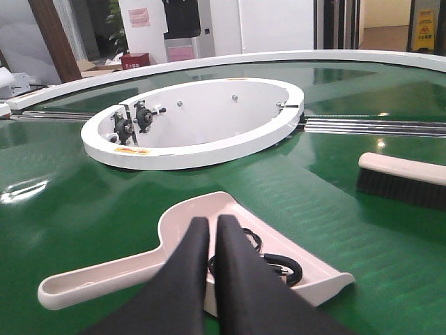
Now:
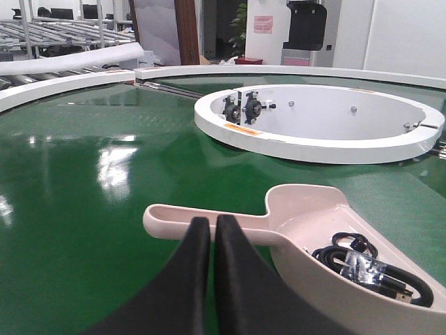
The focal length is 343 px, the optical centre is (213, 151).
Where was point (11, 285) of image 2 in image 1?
out of view
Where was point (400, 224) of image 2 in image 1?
[278, 206]
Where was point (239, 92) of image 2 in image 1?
[125, 105]
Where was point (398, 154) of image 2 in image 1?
[273, 138]
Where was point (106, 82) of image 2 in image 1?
out of view
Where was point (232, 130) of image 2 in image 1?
[123, 153]
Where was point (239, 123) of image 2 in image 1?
[134, 135]
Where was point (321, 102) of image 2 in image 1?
[206, 96]
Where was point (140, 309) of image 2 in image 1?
on the gripper
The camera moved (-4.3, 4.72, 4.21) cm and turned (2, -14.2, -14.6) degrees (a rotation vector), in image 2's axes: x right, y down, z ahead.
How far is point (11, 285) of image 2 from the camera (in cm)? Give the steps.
Match in image 1: out of view, so can't triangulate
Depth ≈ 33.2 cm
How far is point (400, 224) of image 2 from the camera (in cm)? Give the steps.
Match in image 1: (278, 206)
Lens distortion: small
Corrected for the turn = (278, 206) rotated by (-2, 14.2, 14.6) degrees = (353, 250)
Shift in x = 353 − 400 = -47 px
Pixels from centre = 353 − 213 = 140 px
Depth = (focal length × move right − pixels from centre × move ahead) / shift = (343 × (-4.3) − 140 × 4.21) / (-47) = (-1474.9 − 589.4) / (-47) = -2064.3 / (-47) = 43.9 cm
